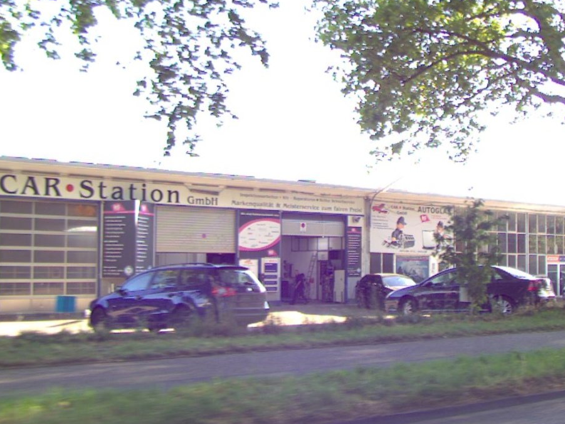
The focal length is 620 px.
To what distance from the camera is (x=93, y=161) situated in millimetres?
23096

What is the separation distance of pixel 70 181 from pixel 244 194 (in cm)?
710

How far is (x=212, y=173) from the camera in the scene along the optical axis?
2528 centimetres

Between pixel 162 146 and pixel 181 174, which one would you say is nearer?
pixel 162 146

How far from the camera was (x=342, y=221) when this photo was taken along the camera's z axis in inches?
1149

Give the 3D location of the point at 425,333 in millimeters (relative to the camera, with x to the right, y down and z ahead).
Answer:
(2554, 2080, 10861)

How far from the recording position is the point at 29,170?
22.6m

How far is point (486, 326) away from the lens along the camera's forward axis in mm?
11645

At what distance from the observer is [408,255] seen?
31.0 m

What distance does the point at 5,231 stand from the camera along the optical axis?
22.3 m

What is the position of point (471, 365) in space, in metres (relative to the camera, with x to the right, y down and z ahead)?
(2.31, 1.80, 7.40)

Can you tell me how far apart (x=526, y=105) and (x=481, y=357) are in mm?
15941

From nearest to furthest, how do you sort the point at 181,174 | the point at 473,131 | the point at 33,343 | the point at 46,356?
the point at 46,356 → the point at 33,343 → the point at 473,131 → the point at 181,174

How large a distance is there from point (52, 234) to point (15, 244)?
129 cm

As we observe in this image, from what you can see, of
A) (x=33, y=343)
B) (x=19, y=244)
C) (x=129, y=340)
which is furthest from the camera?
(x=19, y=244)

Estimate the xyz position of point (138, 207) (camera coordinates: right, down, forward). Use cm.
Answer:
(-547, -16, 2374)

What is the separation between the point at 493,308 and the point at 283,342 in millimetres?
6914

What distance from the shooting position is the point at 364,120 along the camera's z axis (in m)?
15.3

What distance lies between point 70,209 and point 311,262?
14.1 meters

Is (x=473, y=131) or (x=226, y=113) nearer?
(x=226, y=113)

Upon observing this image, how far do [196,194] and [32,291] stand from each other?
283 inches

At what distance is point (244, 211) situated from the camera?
87.4ft
